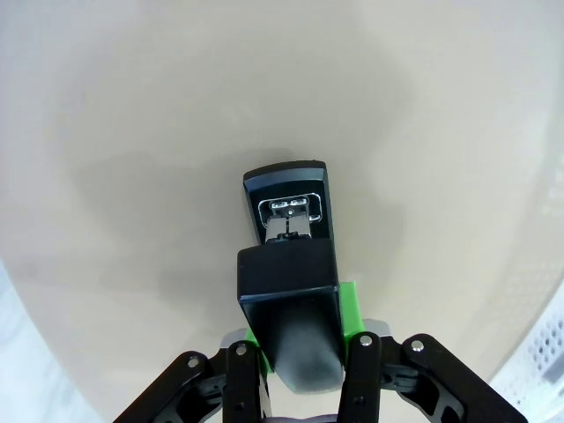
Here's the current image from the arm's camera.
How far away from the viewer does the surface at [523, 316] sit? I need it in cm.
21.8 cm from the camera.
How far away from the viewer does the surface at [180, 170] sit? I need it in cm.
13.1 cm from the camera.
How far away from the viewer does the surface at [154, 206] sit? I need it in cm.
13.9 cm from the camera.
